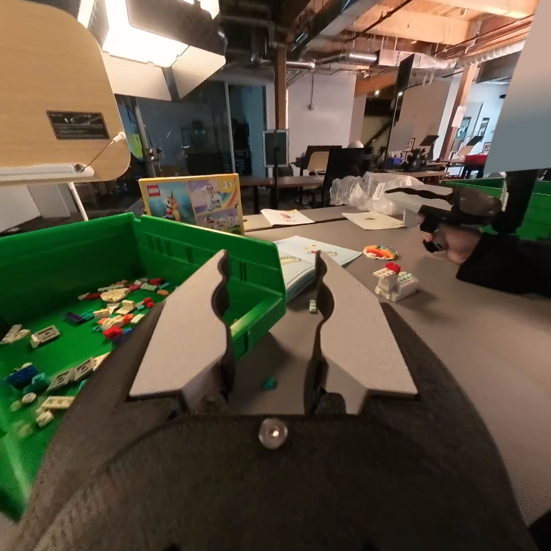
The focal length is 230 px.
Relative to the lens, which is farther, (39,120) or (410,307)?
(39,120)

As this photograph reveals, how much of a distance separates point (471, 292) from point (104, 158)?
1.995 feet

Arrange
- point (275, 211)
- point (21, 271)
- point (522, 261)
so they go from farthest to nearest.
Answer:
1. point (275, 211)
2. point (522, 261)
3. point (21, 271)

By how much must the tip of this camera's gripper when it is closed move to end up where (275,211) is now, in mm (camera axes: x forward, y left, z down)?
(618, 0, -198)

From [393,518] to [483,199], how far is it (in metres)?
0.47

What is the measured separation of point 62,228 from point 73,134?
0.18 meters

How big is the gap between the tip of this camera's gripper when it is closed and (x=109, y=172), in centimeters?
40.3

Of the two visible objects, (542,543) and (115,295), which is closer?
(542,543)

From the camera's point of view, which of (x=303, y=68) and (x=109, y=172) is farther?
(x=303, y=68)

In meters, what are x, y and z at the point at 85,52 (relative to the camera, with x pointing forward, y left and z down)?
(0.358, 0.295, -0.346)

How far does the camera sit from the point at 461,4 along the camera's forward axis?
372.6 centimetres

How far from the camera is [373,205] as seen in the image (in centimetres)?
73.1

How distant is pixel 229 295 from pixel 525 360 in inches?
12.13

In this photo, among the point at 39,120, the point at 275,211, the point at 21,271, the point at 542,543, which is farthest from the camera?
the point at 275,211

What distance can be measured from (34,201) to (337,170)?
4.99 meters

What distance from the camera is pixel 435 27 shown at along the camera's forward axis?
473.8 centimetres

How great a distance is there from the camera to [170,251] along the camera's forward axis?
32.9 centimetres

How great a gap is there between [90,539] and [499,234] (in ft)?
1.63

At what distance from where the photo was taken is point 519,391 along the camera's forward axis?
194 millimetres

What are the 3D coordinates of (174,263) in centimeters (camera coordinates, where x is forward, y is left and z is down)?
(33.3, 14.6, -1.7)

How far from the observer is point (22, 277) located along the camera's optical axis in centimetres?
27.7

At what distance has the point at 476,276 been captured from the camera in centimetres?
34.3

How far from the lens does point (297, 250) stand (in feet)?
1.54

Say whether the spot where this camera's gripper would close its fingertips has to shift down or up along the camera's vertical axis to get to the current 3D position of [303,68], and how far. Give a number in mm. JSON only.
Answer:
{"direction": "up", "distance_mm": 4161}

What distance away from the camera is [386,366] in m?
0.07

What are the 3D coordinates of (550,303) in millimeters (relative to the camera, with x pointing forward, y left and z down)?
(302, -360, 36)

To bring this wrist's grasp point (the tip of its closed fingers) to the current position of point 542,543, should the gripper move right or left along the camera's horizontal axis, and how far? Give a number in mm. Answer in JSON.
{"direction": "right", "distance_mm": 139}
